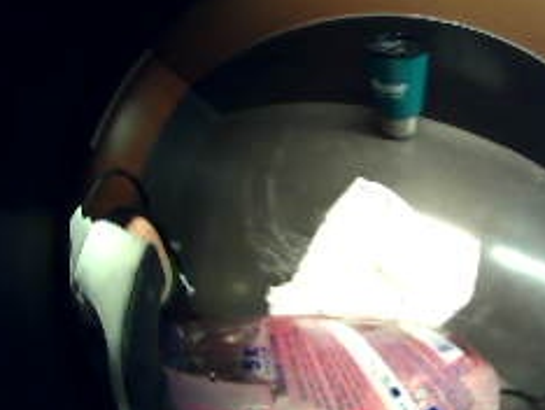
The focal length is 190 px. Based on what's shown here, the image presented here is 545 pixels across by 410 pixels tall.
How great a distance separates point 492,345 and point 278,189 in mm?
481

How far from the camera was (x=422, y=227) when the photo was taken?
8.45 inches

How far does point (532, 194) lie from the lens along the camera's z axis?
101 millimetres

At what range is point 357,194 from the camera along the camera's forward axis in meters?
0.28

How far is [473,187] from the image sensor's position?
7.25 inches

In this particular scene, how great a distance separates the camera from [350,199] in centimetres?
28.3

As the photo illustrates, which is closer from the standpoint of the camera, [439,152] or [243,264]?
[439,152]

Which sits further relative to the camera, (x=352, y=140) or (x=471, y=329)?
(x=352, y=140)

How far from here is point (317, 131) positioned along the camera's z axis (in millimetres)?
396

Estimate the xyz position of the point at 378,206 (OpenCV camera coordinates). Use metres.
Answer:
(0.156, -0.001, 0.255)

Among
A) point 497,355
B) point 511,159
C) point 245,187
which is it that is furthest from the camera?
point 245,187

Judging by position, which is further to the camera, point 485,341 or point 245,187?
point 245,187

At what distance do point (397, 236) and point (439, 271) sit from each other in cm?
8.5

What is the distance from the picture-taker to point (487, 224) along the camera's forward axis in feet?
0.50

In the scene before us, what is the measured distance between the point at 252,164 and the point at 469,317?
0.53 m

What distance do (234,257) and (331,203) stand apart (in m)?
0.23

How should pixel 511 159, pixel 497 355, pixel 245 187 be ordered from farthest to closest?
pixel 245 187 → pixel 511 159 → pixel 497 355

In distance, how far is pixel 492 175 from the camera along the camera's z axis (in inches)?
6.53

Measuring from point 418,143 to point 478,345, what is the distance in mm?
378

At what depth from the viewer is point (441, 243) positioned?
191 millimetres

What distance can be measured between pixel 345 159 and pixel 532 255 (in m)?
0.39

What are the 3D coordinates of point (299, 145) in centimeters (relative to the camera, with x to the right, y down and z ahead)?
(4.9, -12.6, 40.5)

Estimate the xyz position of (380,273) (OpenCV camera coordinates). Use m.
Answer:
(0.152, 0.101, 0.232)
